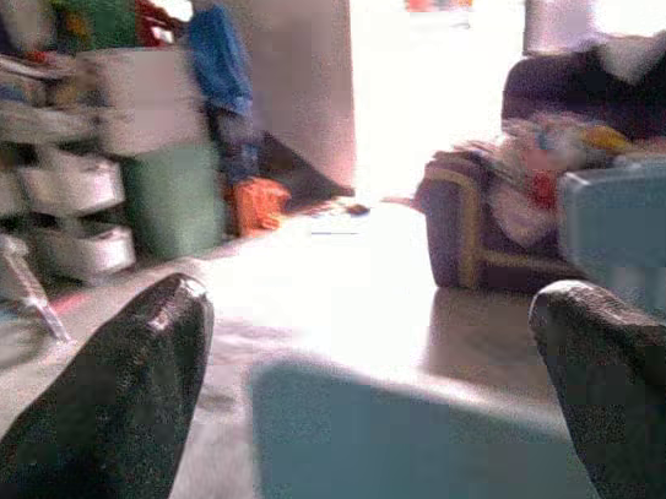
In camera coordinates, the surface at (640, 422) has a depth of three inches.
Looking through the camera, the surface at (363, 374) is about sixteen inches away.
Between the surface at (184, 282) and the surface at (330, 406), the one that comes first in depth is the surface at (184, 282).
Along the camera's viewing axis, the surface at (303, 434) is seventeen inches out.
The scene depth at the surface at (631, 374) is three inches.
